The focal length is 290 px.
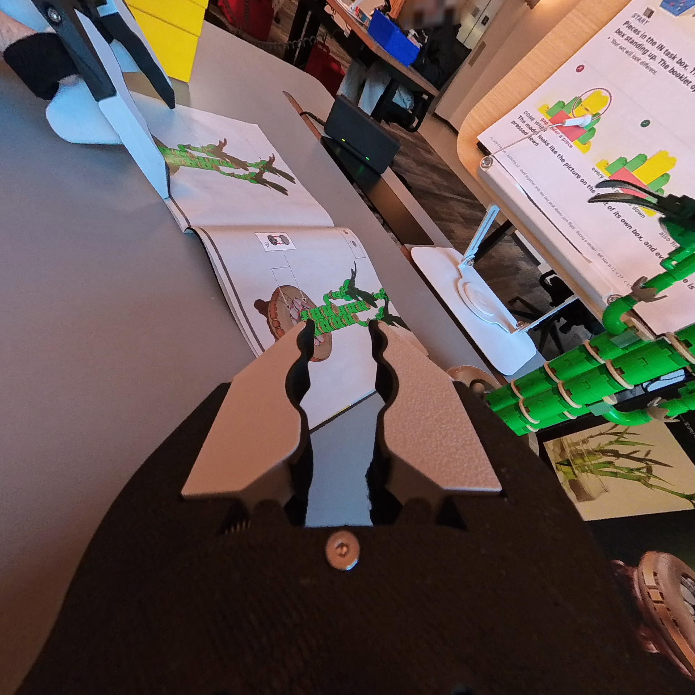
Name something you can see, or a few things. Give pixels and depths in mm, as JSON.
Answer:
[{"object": "green bamboo model", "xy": [586, 383], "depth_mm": 162}, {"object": "grey table", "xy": [75, 300], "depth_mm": 167}, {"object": "white stand", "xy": [474, 311], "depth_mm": 417}]

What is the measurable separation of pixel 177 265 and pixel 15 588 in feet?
0.604

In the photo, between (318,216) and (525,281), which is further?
(525,281)

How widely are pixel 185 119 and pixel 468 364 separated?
0.420 m

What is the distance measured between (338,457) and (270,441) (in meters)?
0.135

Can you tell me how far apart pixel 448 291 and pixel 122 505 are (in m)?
0.423

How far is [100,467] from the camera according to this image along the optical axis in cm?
13.5

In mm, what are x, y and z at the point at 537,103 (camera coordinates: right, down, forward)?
(200, -256, 307)

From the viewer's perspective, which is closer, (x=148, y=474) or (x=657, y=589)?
(x=148, y=474)

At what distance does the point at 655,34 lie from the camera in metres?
0.262

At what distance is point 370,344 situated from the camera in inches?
10.88

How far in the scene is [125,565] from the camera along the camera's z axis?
5.2 centimetres

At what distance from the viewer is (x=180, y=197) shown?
25.0cm

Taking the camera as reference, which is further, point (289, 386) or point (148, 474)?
point (289, 386)

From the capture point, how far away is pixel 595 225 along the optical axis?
0.280 m

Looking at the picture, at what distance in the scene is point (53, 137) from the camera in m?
0.219

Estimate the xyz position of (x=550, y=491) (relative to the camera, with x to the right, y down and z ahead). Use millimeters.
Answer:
(44, 31, 63)

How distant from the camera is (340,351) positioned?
252mm
